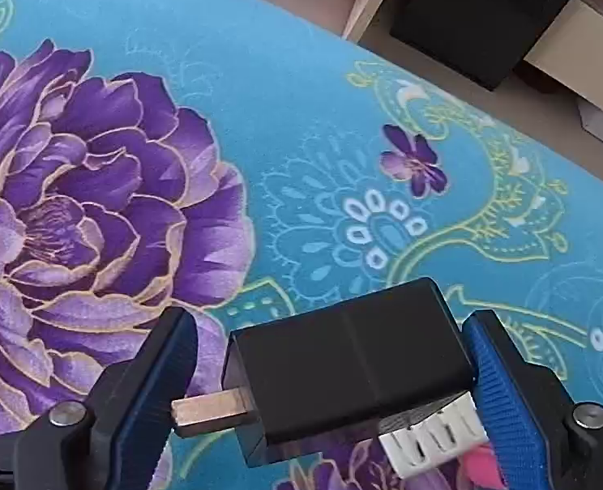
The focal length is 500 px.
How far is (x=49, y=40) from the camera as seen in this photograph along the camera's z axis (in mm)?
225

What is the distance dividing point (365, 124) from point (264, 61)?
6.8 cm

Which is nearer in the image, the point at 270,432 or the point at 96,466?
the point at 96,466

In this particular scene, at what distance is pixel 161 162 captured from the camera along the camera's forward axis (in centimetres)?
21.8

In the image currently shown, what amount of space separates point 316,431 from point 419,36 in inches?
47.04

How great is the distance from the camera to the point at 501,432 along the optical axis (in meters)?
0.087

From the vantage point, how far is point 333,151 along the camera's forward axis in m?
0.254

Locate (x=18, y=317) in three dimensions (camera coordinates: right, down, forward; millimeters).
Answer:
(-104, 30, 162)

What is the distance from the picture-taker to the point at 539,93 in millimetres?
1299

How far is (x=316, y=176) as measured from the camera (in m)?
0.242

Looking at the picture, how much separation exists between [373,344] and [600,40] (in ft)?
4.159

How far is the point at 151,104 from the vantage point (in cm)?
23.1

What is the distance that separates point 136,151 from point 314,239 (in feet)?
0.297

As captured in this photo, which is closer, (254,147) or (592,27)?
(254,147)

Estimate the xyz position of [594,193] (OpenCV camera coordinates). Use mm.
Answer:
(221, -34, 329)

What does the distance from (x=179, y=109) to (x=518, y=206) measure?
0.671 feet

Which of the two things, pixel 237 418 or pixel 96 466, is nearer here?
pixel 96 466

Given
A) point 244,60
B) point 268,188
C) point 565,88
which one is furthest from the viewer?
point 565,88

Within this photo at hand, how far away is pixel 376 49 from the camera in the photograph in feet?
3.602

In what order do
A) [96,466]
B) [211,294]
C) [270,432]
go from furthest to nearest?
[211,294] → [270,432] → [96,466]

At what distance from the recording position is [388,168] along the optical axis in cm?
26.0

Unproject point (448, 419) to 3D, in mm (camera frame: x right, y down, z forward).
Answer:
(52, 64, 166)

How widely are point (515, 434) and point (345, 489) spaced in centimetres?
11.7
